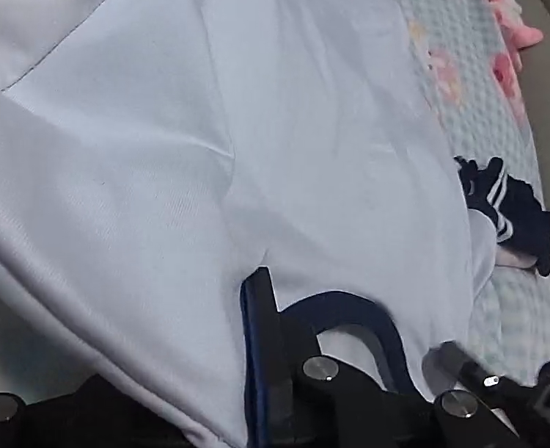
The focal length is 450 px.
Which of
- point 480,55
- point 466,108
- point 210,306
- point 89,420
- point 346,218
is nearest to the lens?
point 89,420

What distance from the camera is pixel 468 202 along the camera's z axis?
0.486 metres

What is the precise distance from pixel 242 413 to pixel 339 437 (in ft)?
0.075

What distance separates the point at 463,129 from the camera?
2.118 feet

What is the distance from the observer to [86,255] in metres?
0.077

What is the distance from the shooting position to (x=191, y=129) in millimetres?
138

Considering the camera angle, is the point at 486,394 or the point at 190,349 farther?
the point at 486,394

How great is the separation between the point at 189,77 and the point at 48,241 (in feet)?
0.292

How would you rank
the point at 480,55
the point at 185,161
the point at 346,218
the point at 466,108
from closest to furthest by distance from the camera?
the point at 185,161 < the point at 346,218 < the point at 466,108 < the point at 480,55

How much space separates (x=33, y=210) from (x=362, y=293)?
16.8 cm

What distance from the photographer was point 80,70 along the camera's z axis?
0.112m

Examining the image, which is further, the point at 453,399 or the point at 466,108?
the point at 466,108

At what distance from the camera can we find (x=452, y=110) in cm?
64.6

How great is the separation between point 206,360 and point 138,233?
0.098ft

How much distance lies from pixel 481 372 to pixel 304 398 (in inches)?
8.23

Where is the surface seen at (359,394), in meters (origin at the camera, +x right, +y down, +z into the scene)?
(0.016, 0.032, 0.080)

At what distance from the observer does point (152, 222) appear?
0.322 feet

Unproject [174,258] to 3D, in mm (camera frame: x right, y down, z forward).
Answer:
(-22, 8, 97)

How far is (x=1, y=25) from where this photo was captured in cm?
9.0

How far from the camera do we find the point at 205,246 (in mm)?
107

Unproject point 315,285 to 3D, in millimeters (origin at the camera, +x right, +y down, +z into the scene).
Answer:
(17, 25, 186)

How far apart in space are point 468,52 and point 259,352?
0.862 metres

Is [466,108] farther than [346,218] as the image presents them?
Yes
